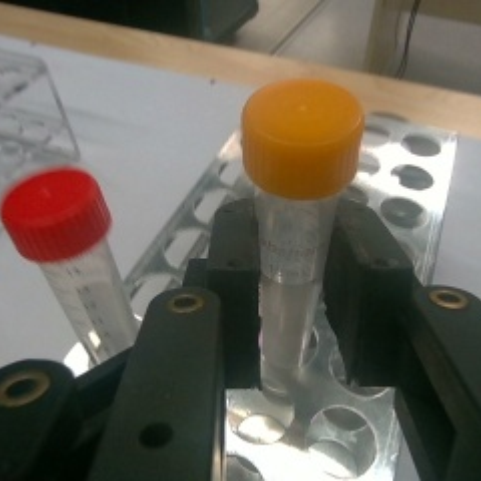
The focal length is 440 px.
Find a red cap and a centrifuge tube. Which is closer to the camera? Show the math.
Red cap: at (55, 215), depth ≈ 8.8 cm
Centrifuge tube: at (303, 115), depth ≈ 6.2 cm
Depths: 6.2 < 8.8
Closer: centrifuge tube
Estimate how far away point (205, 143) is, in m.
0.326
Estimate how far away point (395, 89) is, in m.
0.416
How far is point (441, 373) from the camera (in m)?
0.061
